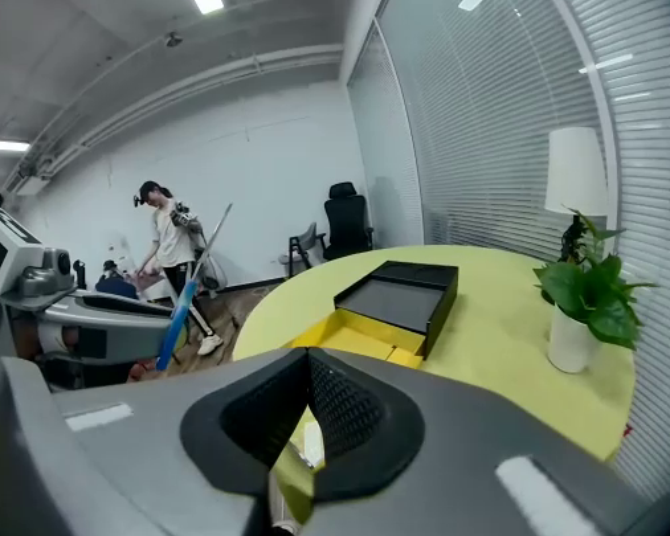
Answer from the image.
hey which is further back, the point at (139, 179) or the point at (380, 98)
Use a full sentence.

Looking at the point at (139, 179) and the point at (380, 98), the one further back is the point at (139, 179).

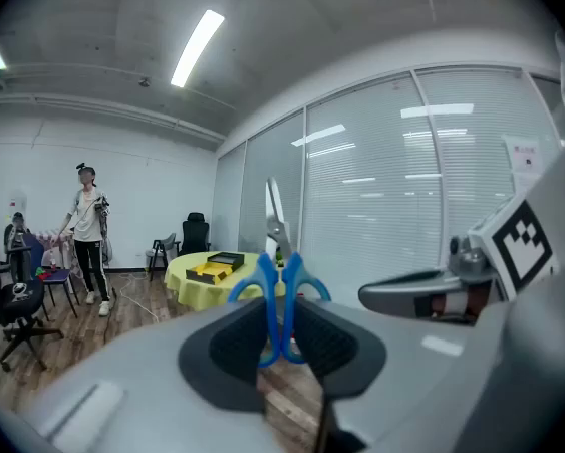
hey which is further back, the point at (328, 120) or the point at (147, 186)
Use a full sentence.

Looking at the point at (328, 120) and the point at (147, 186), the one further back is the point at (147, 186).

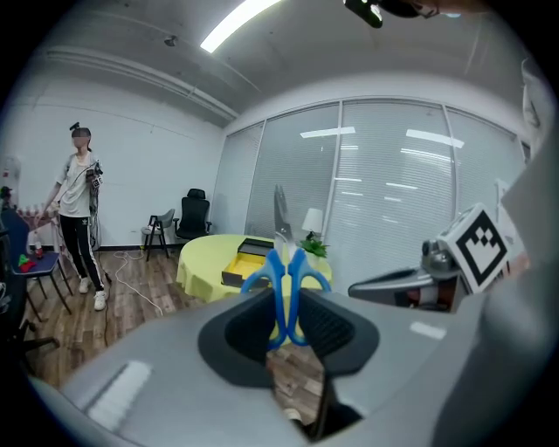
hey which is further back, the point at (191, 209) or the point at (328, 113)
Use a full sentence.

Looking at the point at (191, 209) and the point at (328, 113), the one further back is the point at (191, 209).

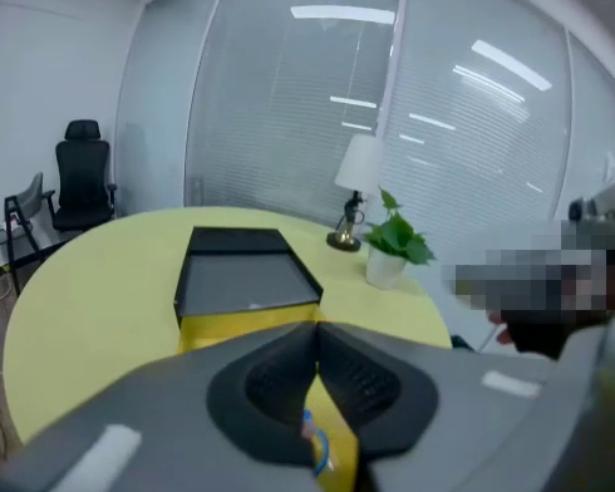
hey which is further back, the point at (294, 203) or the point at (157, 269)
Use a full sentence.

Looking at the point at (294, 203) and the point at (157, 269), the one further back is the point at (294, 203).

